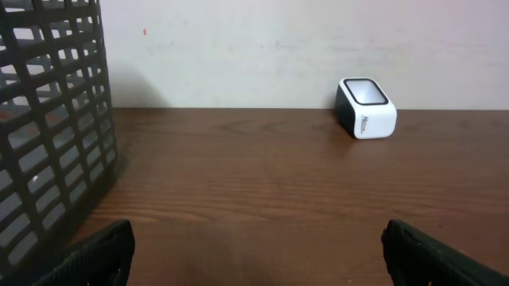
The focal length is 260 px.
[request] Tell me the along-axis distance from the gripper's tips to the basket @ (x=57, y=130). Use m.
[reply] Around 0.148 m to go.
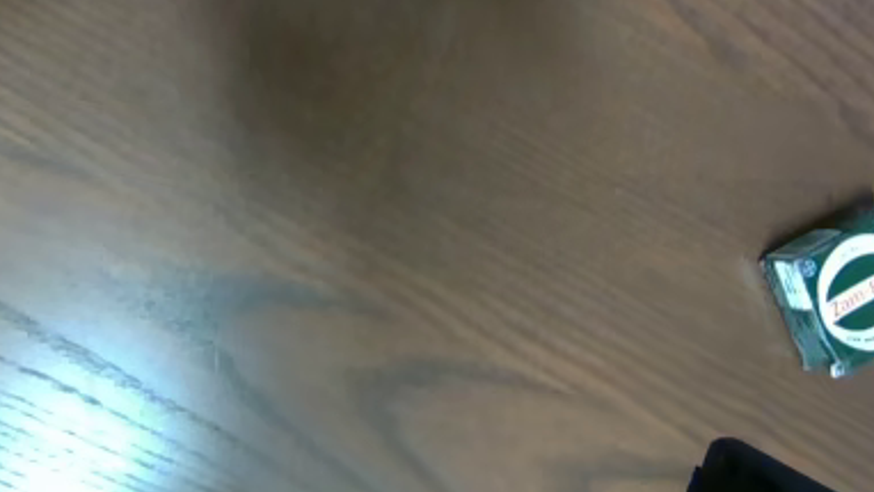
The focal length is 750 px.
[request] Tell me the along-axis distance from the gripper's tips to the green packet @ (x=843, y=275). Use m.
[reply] Around 0.233 m to go.
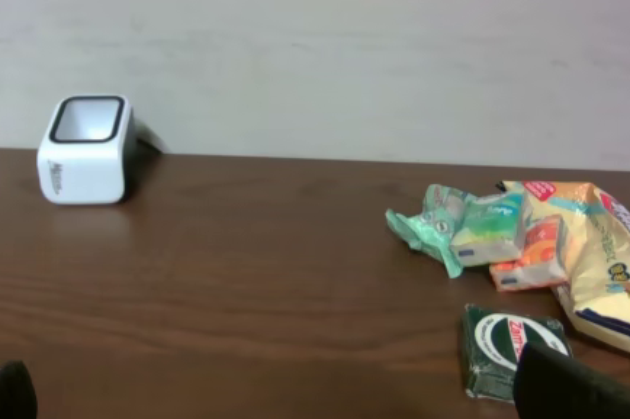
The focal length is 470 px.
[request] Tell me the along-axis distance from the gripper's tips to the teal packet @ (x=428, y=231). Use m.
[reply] Around 0.308 m to go.
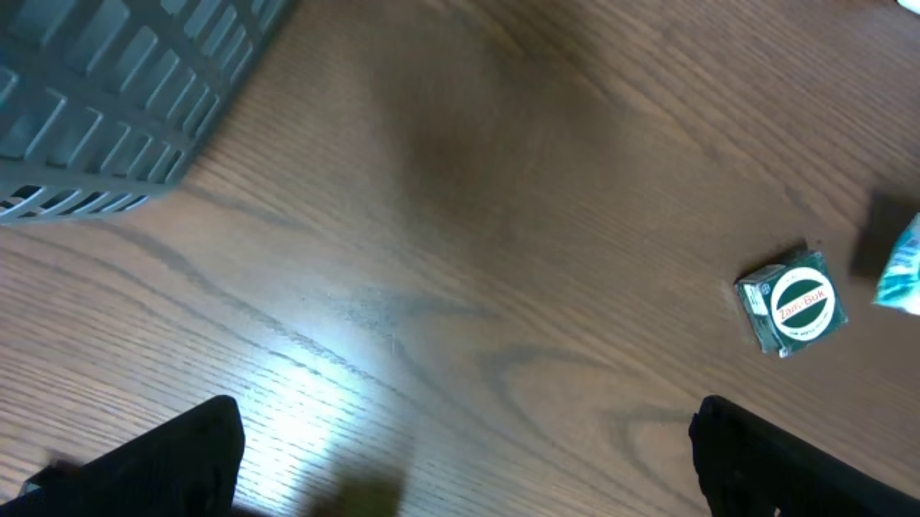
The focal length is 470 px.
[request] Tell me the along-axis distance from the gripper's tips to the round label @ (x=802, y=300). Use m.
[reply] Around 0.233 m to go.
